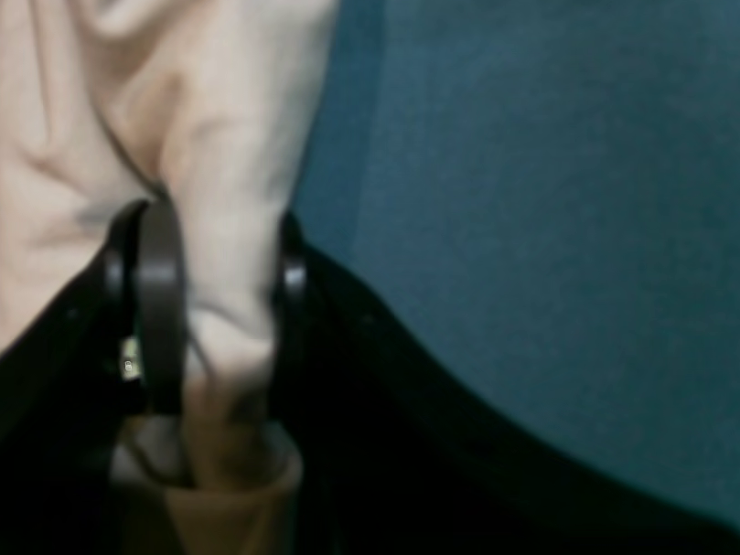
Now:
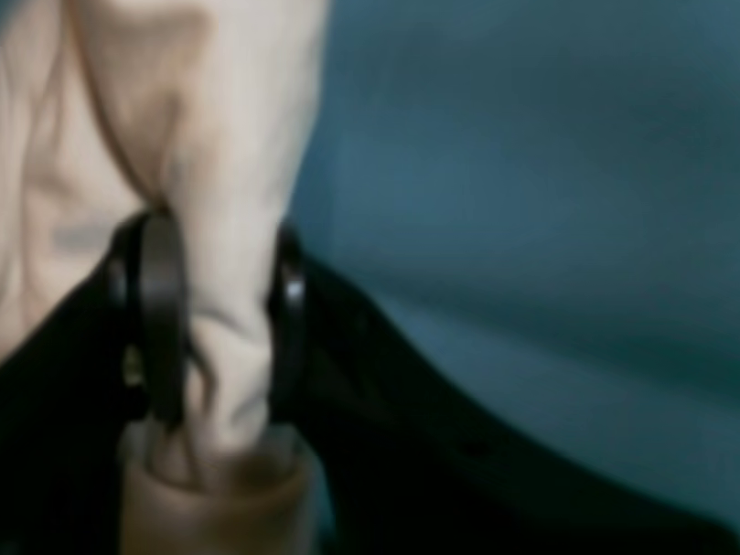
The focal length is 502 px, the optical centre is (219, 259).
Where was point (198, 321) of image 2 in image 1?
moved
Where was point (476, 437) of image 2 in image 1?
on the gripper
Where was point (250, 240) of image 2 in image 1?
moved
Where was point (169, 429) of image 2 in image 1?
moved
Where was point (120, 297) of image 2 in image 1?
on the gripper
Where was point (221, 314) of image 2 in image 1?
moved
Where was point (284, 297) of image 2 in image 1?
on the gripper
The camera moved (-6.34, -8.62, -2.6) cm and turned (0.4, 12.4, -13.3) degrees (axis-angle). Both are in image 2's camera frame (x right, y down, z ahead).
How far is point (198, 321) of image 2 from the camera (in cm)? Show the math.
In image 1: it moved, so can't triangulate
Depth ≈ 9.2 cm
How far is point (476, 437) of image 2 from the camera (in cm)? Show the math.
In image 1: it moves with the camera, so can't triangulate
Depth ≈ 5.7 cm
